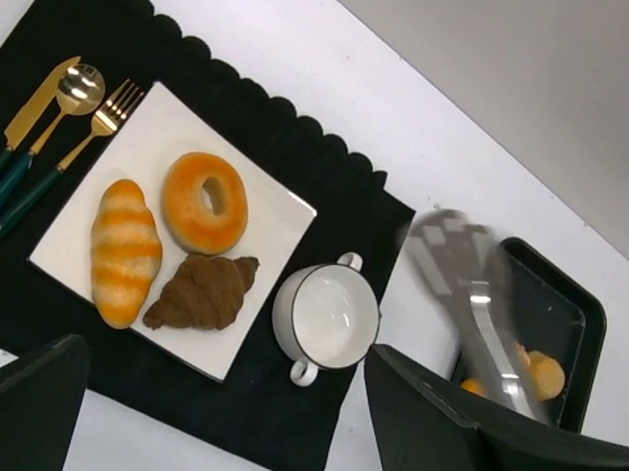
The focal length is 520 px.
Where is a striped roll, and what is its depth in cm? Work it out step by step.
Location: (128, 251)
Opposite edges: (126, 179), (126, 328)
Span in pixels = 328 - 179 = 149 px
Actual span ≈ 13.4 cm
Depth = focal length · actual span / span in pixels = 520 · 13.4 / 149 = 46.8 cm
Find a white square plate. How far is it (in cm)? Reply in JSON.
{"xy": [271, 223], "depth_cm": 53.8}
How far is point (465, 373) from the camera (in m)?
0.645
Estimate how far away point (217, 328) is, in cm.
48.7
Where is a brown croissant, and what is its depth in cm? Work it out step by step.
Location: (202, 291)
Opposite edges: (199, 329), (201, 255)
Span in pixels = √((201 - 199)² + (329 - 255)²) = 74 px
Actual span ≈ 6.9 cm
Depth = focal length · actual span / span in pixels = 520 · 6.9 / 74 = 48.5 cm
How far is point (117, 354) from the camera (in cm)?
47.2
